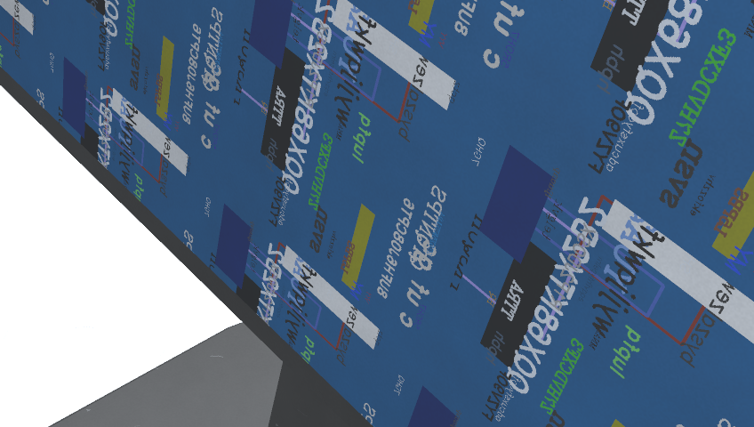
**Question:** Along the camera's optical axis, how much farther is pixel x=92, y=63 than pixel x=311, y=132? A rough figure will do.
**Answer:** 3 inches

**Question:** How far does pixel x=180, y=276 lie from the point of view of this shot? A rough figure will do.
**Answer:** 23 inches

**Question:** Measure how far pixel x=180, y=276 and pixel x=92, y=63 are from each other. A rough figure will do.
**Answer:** 7 inches

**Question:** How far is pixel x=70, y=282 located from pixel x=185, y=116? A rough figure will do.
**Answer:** 8 inches

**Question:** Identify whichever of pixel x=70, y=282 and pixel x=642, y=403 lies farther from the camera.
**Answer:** pixel x=70, y=282

